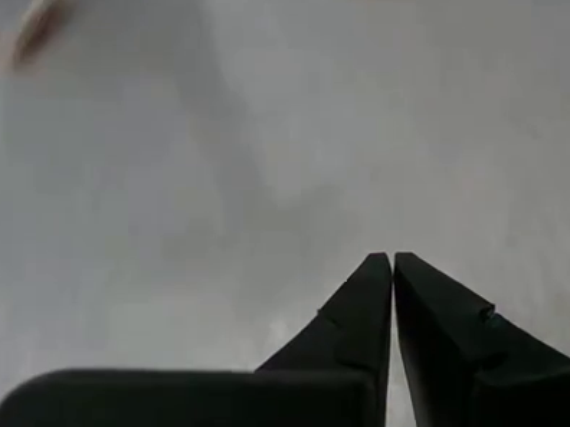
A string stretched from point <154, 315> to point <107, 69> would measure 0.188 meters.
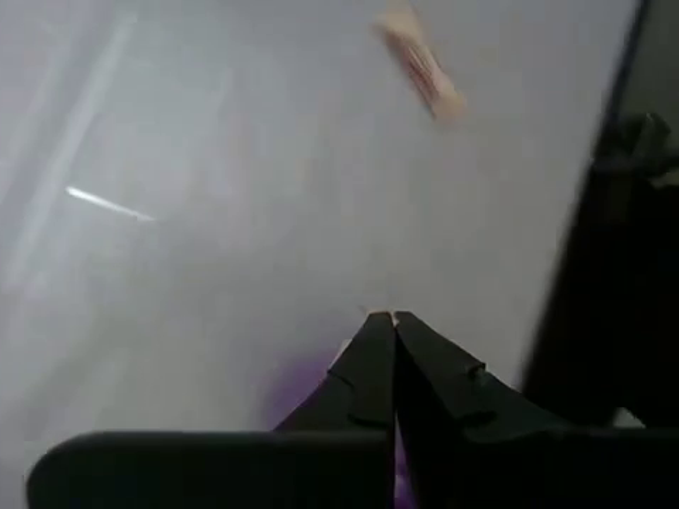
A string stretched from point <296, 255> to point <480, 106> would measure 0.184 meters.
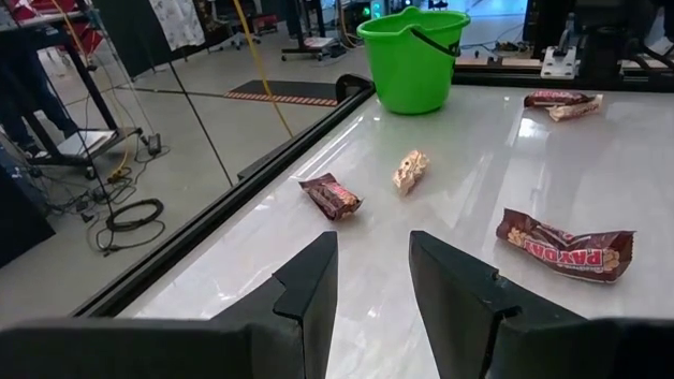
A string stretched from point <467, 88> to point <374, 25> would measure 0.204 meters.
